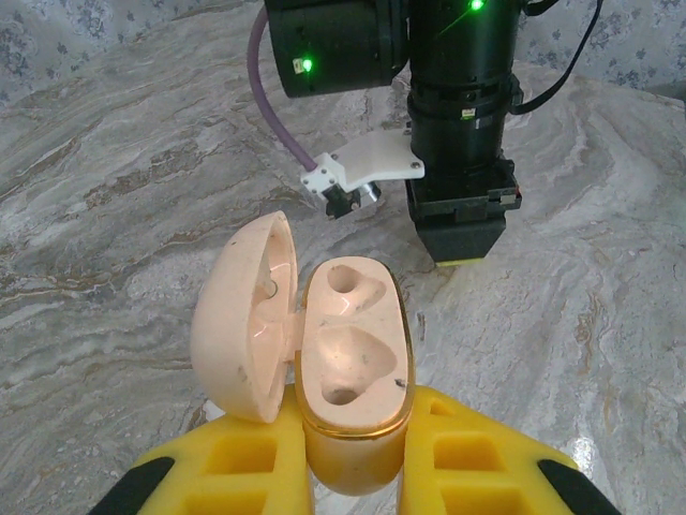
lens-to-lid at (243, 340) distance (mm)	66
length of the lid at (243, 340) (mm)	39
